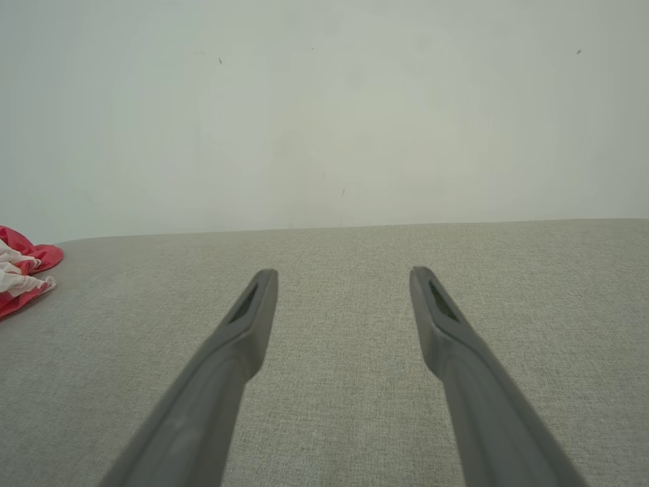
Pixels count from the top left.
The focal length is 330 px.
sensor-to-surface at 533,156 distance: 0.53 m
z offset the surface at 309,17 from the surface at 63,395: 0.28 m
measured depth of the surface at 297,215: 0.68 m
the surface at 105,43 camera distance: 0.63 m
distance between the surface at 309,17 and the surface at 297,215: 0.33 m
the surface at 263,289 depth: 0.10 m
